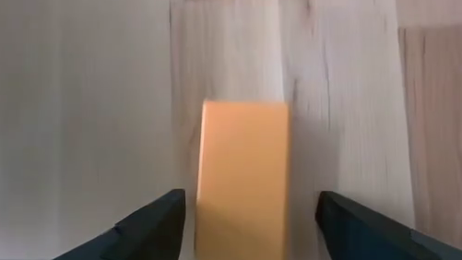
Tell me the horizontal and vertical moves to align the end effector with the orange block at (x=242, y=192). (in m) Answer in a sentence. -> Move 0.007 metres left and 0.014 metres up to align with the orange block at (x=242, y=192).
